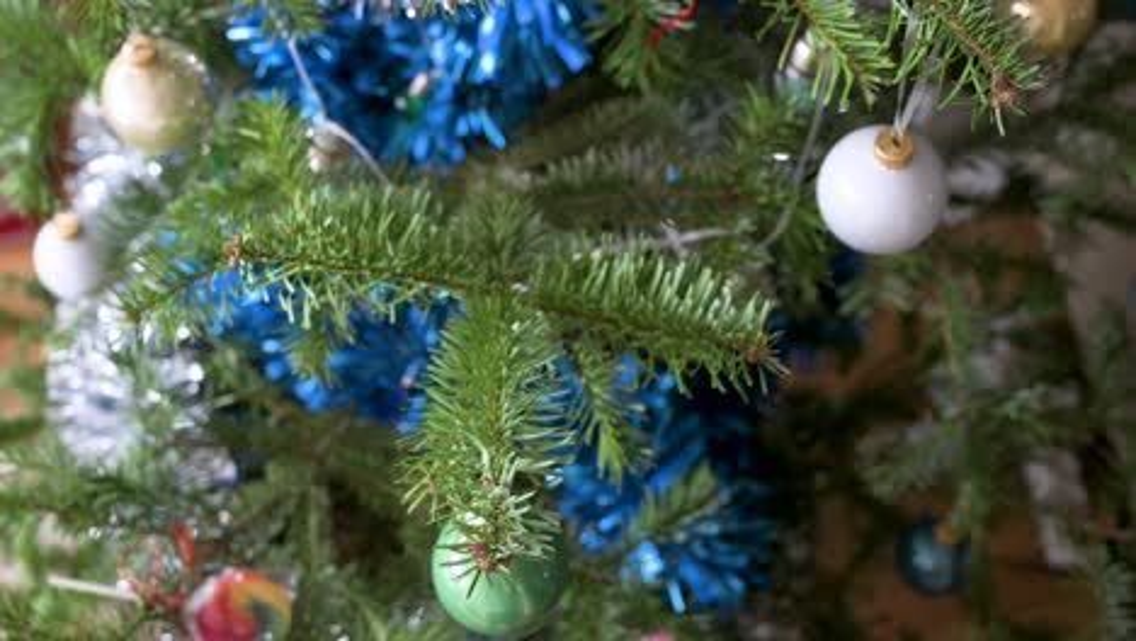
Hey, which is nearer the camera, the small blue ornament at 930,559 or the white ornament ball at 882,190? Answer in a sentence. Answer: I'd say the white ornament ball.
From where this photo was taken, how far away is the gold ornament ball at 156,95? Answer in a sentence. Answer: I'd estimate 88 cm.
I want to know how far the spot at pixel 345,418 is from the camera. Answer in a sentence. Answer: It's 103 cm away.
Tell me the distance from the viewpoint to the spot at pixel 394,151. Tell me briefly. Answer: Maybe 95 cm.
